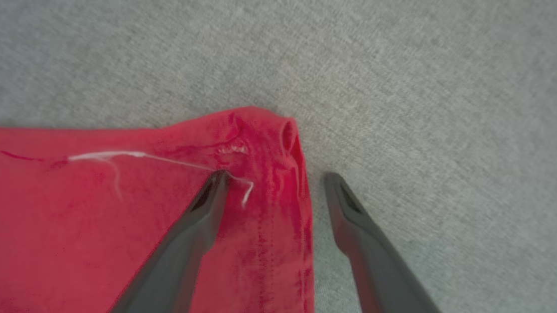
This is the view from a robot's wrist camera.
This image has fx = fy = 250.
camera depth of the surface at (450,35): 0.101 m
camera depth of the surface at (275,102): 0.096 m
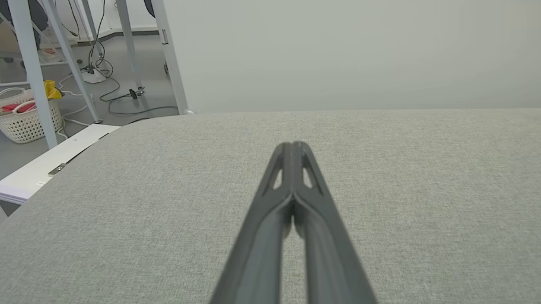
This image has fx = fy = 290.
camera depth of the basket at (29,127): 1.236 m
camera depth of the surface at (231,210): 0.295 m
